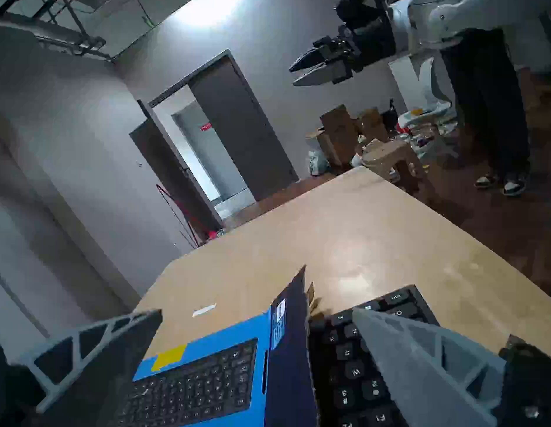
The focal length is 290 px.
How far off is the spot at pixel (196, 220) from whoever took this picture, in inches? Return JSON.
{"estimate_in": 164.8}
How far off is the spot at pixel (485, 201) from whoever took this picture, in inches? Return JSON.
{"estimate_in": 61.4}
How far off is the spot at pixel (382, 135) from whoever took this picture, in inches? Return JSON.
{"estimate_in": 141.0}
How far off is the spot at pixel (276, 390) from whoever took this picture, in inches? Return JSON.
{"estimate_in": 6.8}
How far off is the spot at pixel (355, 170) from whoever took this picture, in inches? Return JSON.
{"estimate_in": 26.8}
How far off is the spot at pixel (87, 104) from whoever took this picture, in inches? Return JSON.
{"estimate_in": 119.5}
